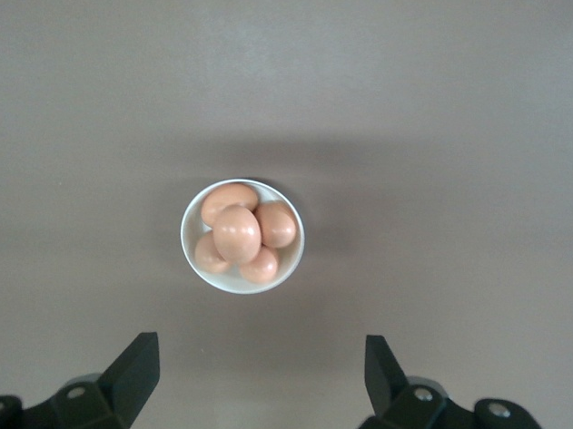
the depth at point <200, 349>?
43.2 cm
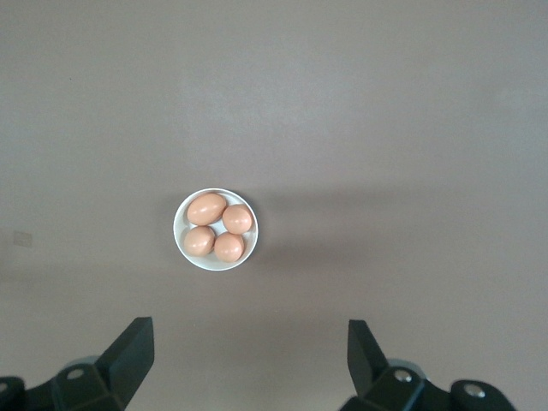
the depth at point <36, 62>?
47.3 cm
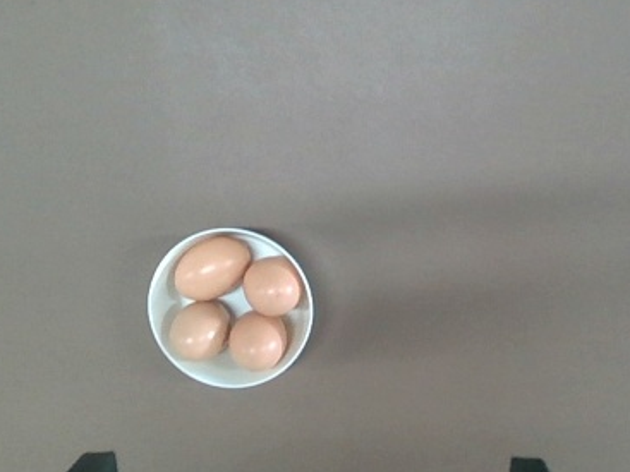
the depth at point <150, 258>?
52.9 cm
